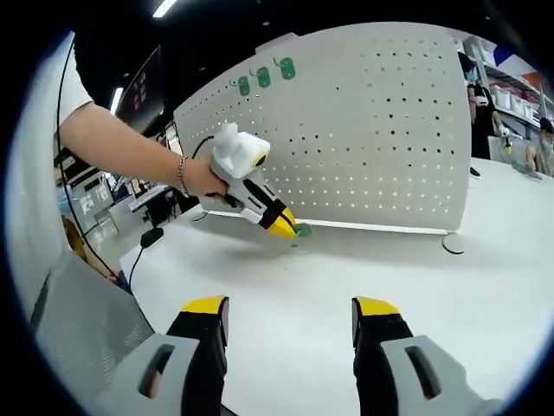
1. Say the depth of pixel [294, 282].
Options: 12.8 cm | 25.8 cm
25.8 cm
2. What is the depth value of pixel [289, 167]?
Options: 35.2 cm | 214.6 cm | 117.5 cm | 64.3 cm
35.2 cm
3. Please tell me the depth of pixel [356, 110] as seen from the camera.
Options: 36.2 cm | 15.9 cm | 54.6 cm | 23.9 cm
23.9 cm
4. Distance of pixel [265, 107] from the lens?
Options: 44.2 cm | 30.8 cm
30.8 cm
